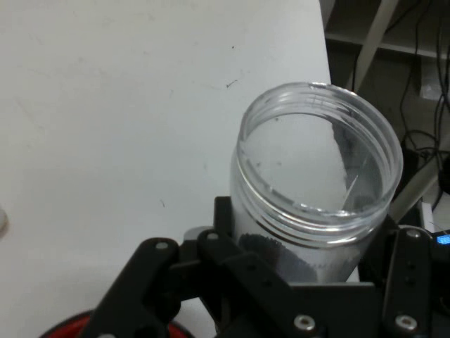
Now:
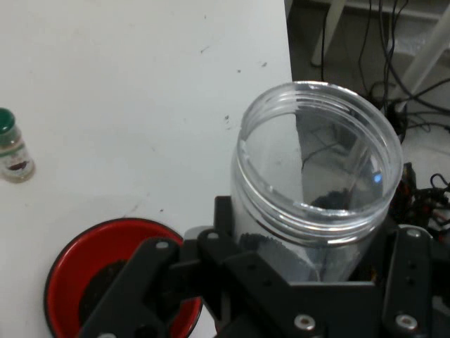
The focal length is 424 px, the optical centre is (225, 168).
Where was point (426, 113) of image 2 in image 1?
out of view
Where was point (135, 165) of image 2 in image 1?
[138, 225]
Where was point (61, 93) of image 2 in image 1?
[54, 129]
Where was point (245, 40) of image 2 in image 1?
[279, 75]
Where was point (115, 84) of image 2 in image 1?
[121, 121]
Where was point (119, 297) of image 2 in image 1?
on the gripper
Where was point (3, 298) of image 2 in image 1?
out of view
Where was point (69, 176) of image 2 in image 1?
[51, 236]
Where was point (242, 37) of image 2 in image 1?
[276, 71]
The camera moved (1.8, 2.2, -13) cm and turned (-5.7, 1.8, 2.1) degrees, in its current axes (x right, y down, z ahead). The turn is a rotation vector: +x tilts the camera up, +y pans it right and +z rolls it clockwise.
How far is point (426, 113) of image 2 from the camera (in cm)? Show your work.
In image 1: out of view, so can't triangulate
Depth by eye ≈ 132.5 cm
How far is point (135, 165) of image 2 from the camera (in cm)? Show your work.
In image 1: (138, 225)
Lens distortion: small
With the camera's turn undone = (138, 225) rotated by (5.7, -1.8, -2.1) degrees = (126, 186)
Disparity in y = 186 - 165 = 21 px
Pixels from centre = 186 - 168 = 18 px
Depth = (focal length · move down - pixels from centre · move ahead) / disparity = (424 · 2.2 - 18 · (-13)) / 21 = (932.8 - (-234)) / 21 = 1166.8 / 21 = 55.6 cm
